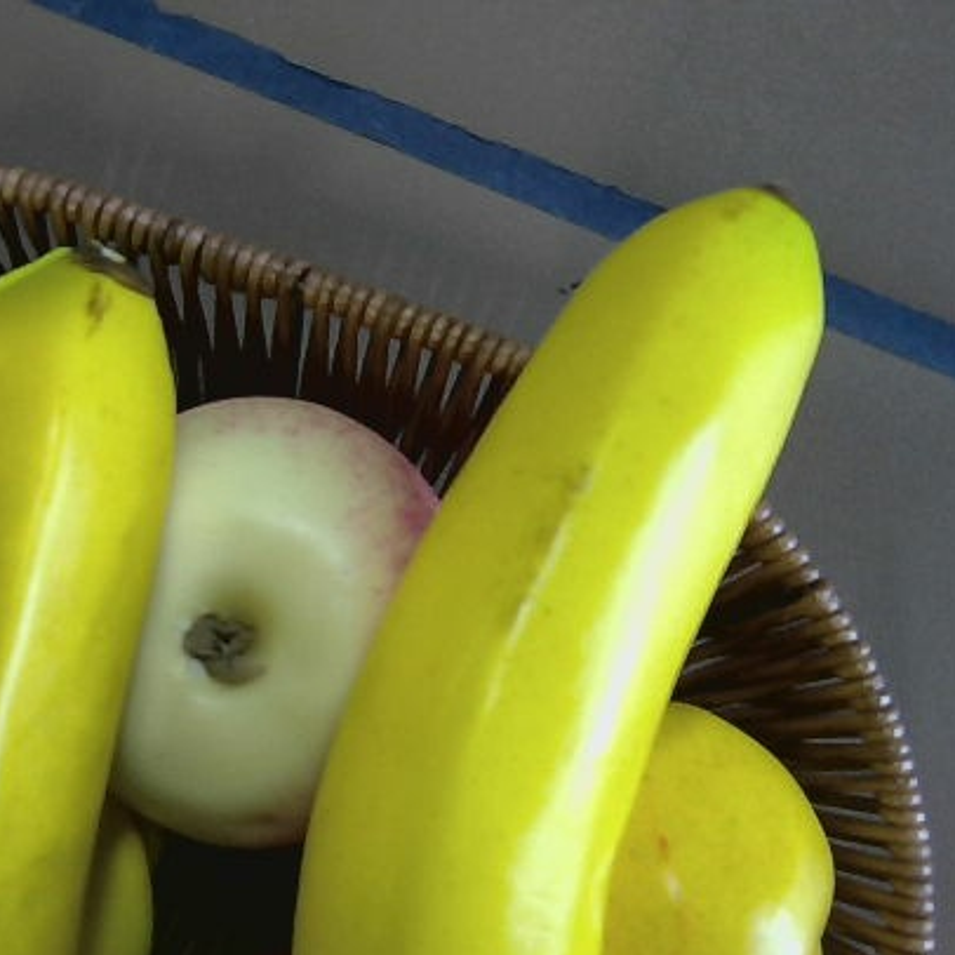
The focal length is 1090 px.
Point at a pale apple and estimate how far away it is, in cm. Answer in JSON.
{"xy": [262, 650], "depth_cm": 17.2}
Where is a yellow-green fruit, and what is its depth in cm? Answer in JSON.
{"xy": [720, 918], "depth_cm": 16.4}
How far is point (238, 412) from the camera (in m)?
0.185
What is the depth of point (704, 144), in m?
0.230
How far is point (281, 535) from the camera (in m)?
0.172
